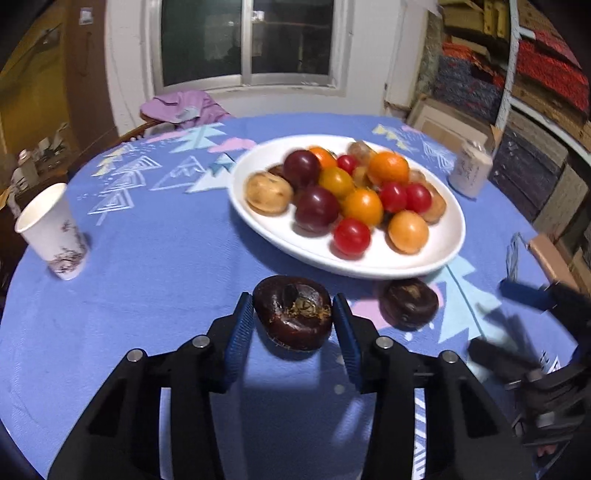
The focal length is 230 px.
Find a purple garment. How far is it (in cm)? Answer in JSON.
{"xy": [187, 109], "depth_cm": 77.4}
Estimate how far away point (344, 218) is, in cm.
17.4
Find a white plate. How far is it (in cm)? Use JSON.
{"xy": [446, 244], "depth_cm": 17.8}
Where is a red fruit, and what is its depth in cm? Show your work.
Pixel: (351, 235)
Edges: (336, 226), (367, 247)
Size in the image = sqrt((367 - 336)^2 + (247 - 226)^2) = 37 px
True size ≈ 2.8 cm
Distance from the camera = focal length * true size / size in the image = 230 * 2.8 / 37 = 17.4 cm
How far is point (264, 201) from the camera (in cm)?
19.3
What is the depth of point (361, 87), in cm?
112.5
